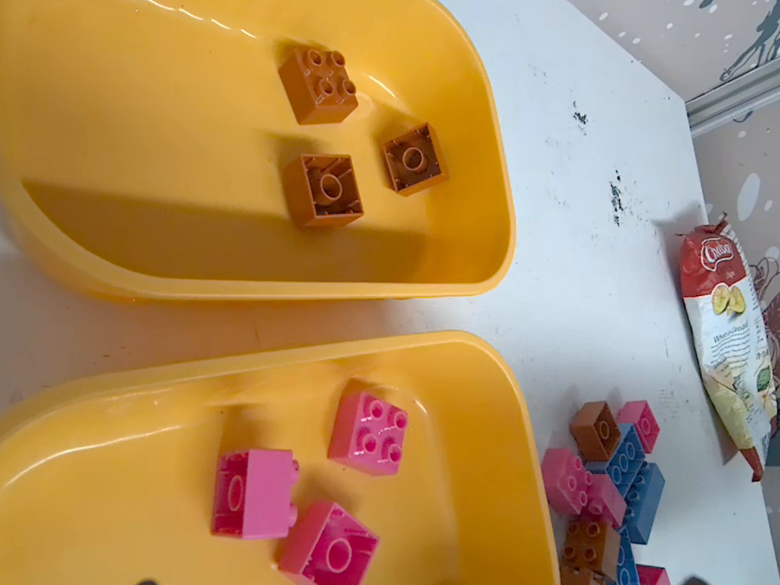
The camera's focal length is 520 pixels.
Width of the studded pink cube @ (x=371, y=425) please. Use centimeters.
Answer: 3.7 centimeters
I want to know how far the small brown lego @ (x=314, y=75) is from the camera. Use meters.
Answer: 0.283 meters
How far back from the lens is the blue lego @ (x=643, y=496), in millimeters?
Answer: 411 millimeters
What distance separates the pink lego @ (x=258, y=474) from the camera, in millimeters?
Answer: 204 millimeters
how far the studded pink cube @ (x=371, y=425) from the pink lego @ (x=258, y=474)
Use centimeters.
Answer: 6.9 centimeters
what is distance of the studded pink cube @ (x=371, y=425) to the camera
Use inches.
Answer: 10.2 inches
